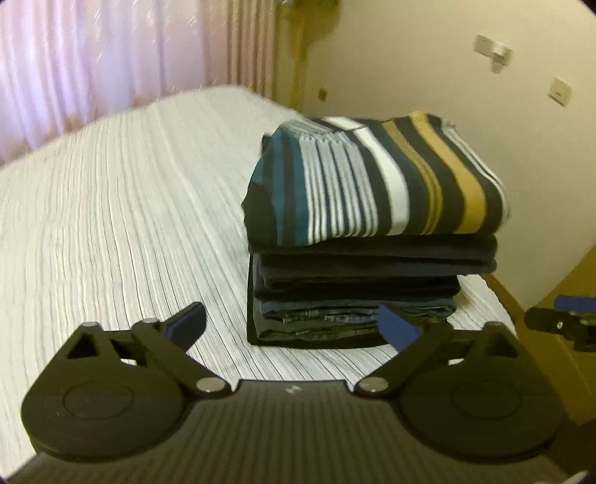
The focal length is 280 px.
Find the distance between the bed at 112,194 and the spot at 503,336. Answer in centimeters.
Straight line: 77.2 cm.
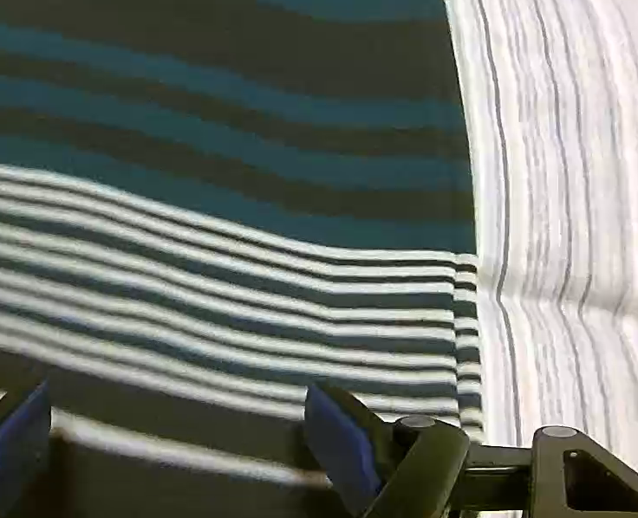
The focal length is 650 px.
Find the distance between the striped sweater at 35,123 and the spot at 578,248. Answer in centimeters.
Straight line: 17.0 cm.
